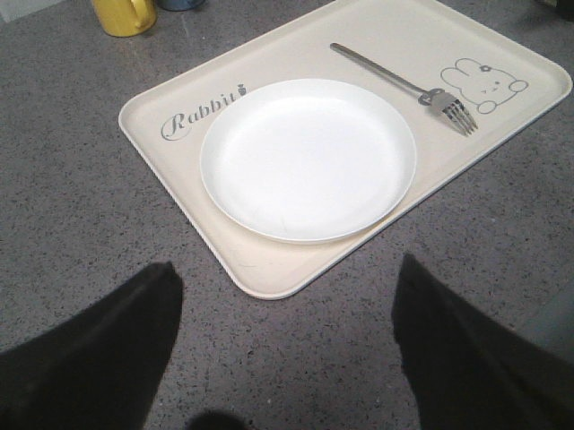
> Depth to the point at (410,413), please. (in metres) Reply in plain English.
Looking through the camera, the point at (410,413) is about 0.270 metres away.
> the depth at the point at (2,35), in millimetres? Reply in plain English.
The point at (2,35) sits 553 millimetres from the camera.
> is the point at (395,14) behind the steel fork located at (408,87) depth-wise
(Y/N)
Y
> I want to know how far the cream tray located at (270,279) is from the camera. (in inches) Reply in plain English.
The distance from the camera to the cream tray located at (270,279) is 12.9 inches.
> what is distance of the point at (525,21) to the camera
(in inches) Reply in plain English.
Looking through the camera, the point at (525,21) is about 19.4 inches away.
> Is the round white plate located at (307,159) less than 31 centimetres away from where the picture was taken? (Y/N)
N
